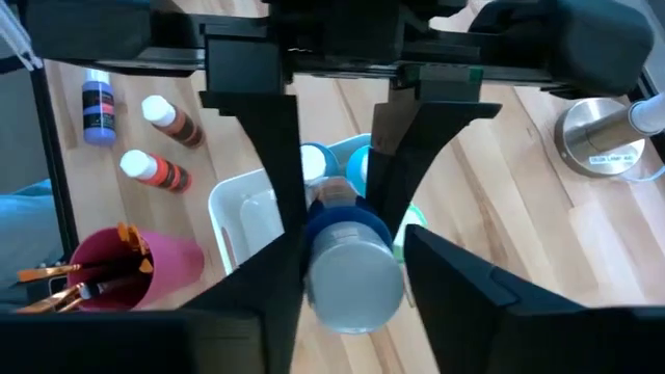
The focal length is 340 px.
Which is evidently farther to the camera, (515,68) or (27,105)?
(27,105)

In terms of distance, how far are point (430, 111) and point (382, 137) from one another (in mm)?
33

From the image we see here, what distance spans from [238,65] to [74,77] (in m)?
0.494

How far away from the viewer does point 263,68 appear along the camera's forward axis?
101mm

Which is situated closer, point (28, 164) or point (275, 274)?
point (275, 274)

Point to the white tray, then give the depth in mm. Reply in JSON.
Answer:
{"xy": [244, 208], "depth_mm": 417}

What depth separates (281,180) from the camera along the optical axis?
0.119m

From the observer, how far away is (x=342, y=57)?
104 millimetres

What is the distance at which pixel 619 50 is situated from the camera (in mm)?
103

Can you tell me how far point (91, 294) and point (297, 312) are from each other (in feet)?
0.934

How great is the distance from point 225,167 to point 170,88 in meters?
0.136

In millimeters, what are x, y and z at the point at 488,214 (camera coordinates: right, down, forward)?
(193, 38, 413)

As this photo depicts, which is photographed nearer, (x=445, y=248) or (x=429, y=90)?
(x=445, y=248)

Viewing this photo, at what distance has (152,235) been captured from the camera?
0.310 meters

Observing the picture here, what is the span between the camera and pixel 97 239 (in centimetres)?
29.4

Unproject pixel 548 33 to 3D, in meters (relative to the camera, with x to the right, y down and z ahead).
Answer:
(0.067, -0.046, 0.103)

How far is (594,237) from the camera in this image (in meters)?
0.404

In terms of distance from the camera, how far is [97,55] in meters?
0.089
